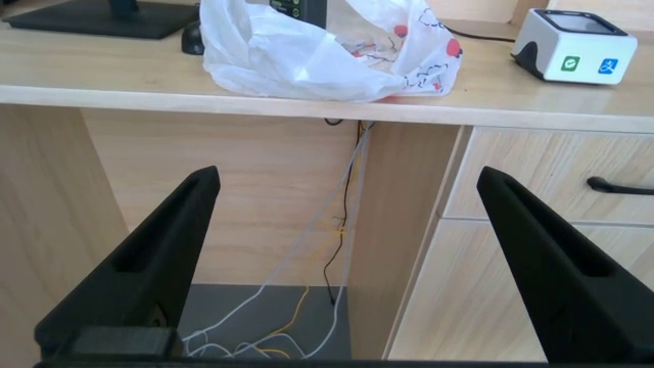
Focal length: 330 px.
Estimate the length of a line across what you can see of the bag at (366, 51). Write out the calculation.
True span: about 29.0 cm
Edge pixels: (205, 51), (462, 51)
Span in pixels = 462 - 205 = 257 px
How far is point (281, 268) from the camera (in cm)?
117.2
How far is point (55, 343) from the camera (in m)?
0.061
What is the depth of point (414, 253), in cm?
49.1
